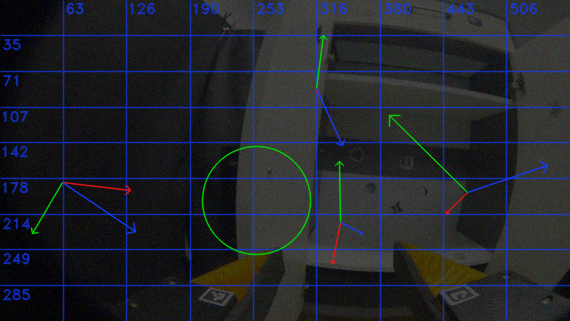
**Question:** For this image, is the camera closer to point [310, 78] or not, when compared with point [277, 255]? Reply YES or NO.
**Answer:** NO.

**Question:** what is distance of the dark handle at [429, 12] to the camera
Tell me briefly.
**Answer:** The dark handle at [429, 12] sits about 12.8 inches away.

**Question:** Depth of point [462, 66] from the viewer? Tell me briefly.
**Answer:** The camera is 17.5 inches from point [462, 66].

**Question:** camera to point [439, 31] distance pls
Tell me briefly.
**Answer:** I'd estimate 12.8 inches.

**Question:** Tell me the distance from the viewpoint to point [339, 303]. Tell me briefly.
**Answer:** 19.2 inches, roughly.

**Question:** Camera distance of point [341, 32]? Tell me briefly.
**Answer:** The depth is 17.9 inches.

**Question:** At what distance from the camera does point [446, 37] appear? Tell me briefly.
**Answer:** Point [446, 37] sits about 13.0 inches away.

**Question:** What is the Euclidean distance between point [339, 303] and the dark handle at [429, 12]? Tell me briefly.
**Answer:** That's roughly 36.8 inches.

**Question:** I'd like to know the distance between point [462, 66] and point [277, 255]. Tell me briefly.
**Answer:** My estimate is 29.3 inches.

